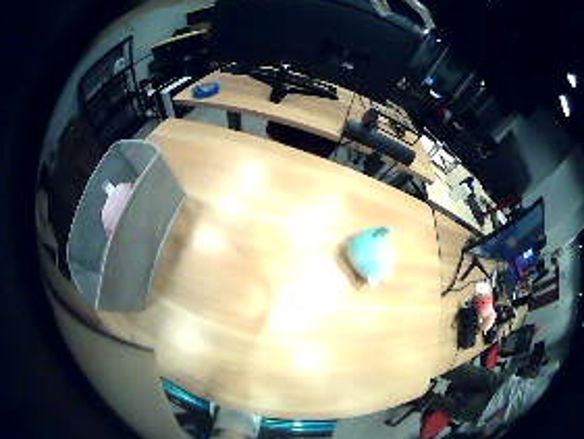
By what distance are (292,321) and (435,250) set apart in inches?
21.38

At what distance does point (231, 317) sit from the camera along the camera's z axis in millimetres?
290

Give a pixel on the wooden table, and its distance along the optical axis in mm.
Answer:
[283,290], 328 mm

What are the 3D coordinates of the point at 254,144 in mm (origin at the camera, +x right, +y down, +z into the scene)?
(-133, -247, 487)

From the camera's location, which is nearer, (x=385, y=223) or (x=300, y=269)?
(x=300, y=269)

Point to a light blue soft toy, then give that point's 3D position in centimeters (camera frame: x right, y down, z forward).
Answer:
[373, 254], at (16.8, 7.8, 29.6)

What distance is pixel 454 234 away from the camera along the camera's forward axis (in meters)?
0.517

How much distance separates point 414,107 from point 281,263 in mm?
3280

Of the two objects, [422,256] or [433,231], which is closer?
[422,256]

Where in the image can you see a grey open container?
(127, 227)

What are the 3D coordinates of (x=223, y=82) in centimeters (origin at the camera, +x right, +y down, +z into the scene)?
(-35.7, -63.2, 54.7)

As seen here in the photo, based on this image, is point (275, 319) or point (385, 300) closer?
point (275, 319)

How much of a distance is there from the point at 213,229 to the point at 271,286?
0.614 ft

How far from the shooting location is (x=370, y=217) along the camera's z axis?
1.422ft

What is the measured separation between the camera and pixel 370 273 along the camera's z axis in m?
0.303

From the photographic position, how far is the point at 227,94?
0.498 meters

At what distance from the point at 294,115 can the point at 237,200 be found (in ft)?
1.177

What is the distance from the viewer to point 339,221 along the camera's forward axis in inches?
16.28

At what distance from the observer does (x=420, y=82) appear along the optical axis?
141.4cm

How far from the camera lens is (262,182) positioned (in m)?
0.431
